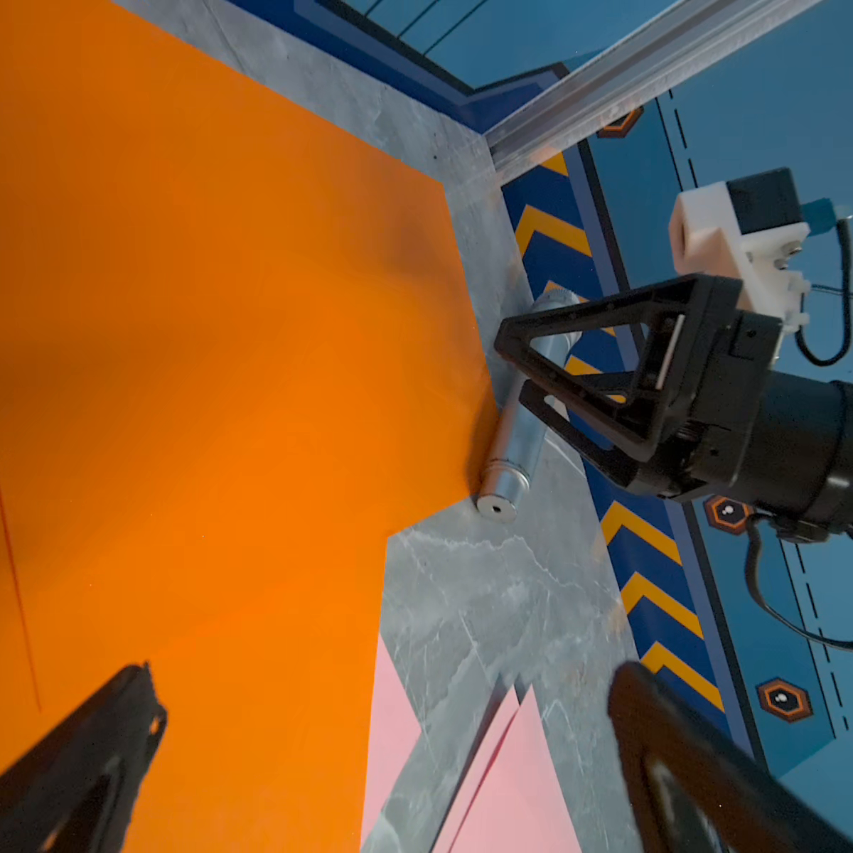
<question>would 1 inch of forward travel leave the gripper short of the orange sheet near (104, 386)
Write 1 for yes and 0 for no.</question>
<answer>1</answer>
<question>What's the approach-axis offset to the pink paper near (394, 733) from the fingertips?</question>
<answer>0.065 metres</answer>
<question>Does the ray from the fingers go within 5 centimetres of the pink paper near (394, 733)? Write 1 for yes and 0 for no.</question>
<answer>0</answer>
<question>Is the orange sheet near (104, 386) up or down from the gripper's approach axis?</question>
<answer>up</answer>
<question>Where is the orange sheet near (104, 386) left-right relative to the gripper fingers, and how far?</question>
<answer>0.085 metres left</answer>
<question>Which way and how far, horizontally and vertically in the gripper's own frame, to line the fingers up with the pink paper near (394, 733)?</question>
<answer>0.003 metres right and 0.119 metres down</answer>
